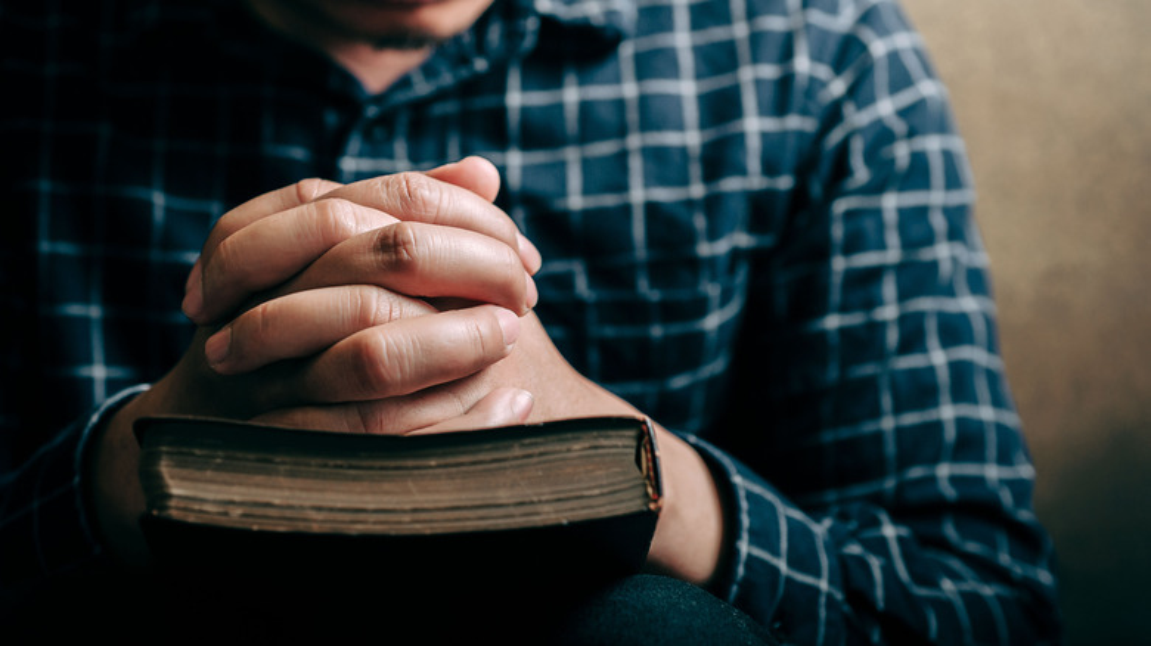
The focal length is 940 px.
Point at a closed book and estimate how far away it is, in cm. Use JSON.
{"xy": [402, 502], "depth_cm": 28.3}
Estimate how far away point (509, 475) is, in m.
0.286
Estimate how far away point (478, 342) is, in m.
0.326
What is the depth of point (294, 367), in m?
0.339
